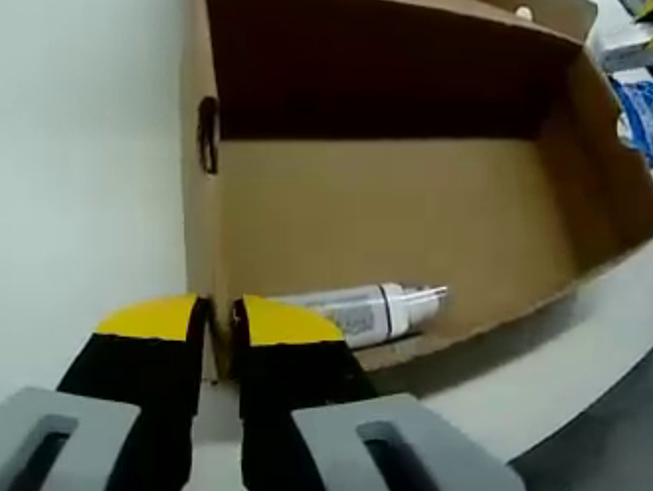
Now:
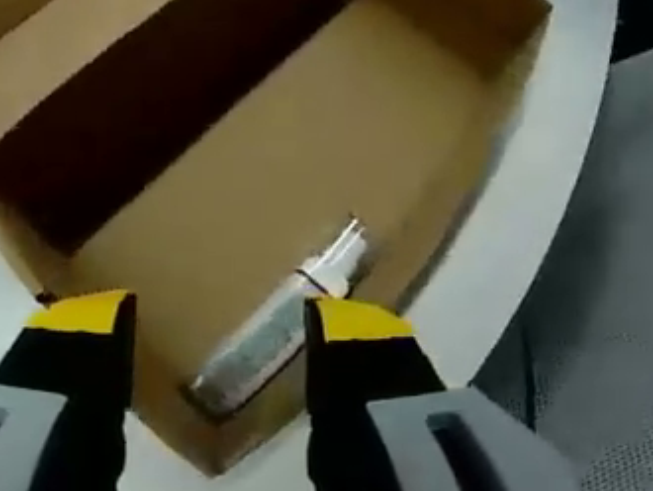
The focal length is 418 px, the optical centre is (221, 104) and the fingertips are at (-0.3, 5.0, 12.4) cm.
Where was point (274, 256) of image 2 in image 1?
[365, 267]
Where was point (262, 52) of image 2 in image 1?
[440, 116]
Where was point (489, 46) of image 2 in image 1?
[601, 235]
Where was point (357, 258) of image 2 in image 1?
[424, 314]
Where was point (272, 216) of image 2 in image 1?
[379, 237]
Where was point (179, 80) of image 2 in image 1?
[381, 78]
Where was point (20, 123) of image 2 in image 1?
out of view
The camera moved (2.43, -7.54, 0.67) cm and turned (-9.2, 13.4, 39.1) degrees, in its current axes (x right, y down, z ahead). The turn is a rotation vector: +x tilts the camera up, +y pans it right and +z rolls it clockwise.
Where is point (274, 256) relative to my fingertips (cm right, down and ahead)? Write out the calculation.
In image 1: (365, 267)
Lens distortion: noticeable, but triangulation still works here
Without the rotation = (365, 267) rotated by (9.2, -13.4, -39.1) degrees = (308, 107)
Shift in y = 107 − 256 = -149 px
Pixels from centre = 107 − 104 = 3 px
Depth = (focal length × move down − pixels from centre × move ahead) ÷ shift = (418 × (-7.54) − 3 × 0.67) ÷ (-149) = (-3151.72 − 2.01) ÷ (-149) = -3153.73 ÷ (-149) = 21.2 cm
Right of the camera ≈ 2.8 cm
Down from the camera ≈ 8.1 cm
From the fingertips = (right, down, depth) − fingertips = (2.8, 8.1, 21.2) − (-0.3, 5.0, 12.4) = (3.1, 3.1, 8.8) cm
Is that point where the fingertips would close? no
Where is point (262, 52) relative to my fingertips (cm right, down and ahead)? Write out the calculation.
In image 1: (440, 116)
Lens distortion: too large to triangulate
Estimated depth ≈ 27.3 cm
Right of the camera = (x − centre x) × depth ÷ focal length = (262 − 221) × 27.3 ÷ 418 = 2.7 cm
Down from the camera = (y − centre y) × depth ÷ focal length = (52 − 104) × 27.3 ÷ 418 = -3.4 cm
From the fingertips = (right, down, depth) − fingertips = (2.7, -3.4, 27.3) − (-0.3, 5.0, 12.4) = (3.0, -8.4, 14.9) cm
Is that point where the fingertips would close? no
